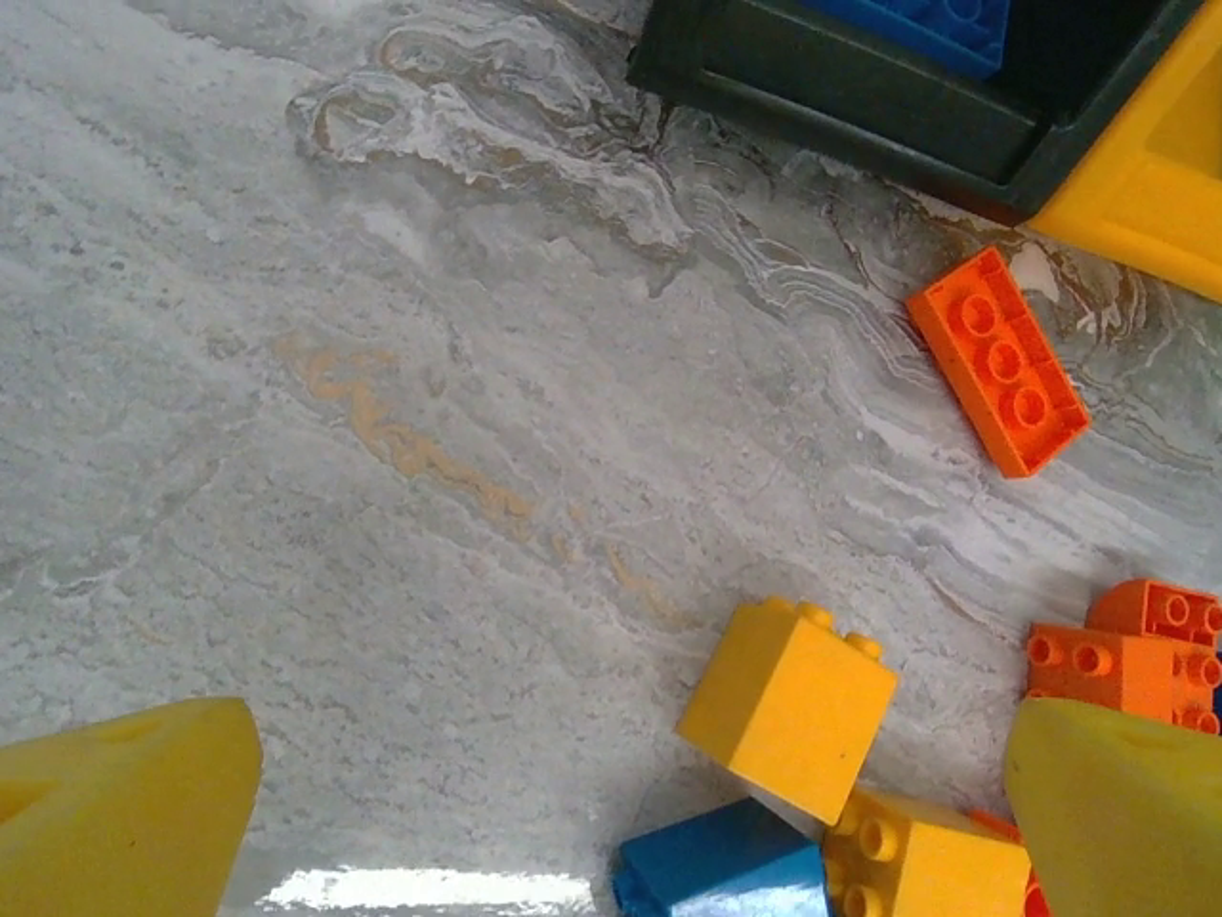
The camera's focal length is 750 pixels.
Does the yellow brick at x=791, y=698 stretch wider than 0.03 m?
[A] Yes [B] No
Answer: A
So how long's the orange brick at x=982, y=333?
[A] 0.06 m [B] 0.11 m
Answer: A
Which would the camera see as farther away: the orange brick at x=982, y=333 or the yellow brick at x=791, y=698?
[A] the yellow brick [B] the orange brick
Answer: B
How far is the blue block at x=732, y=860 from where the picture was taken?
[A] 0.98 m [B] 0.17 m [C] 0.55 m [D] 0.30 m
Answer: B
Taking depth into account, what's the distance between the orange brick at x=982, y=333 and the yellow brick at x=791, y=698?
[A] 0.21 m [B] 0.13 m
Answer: B
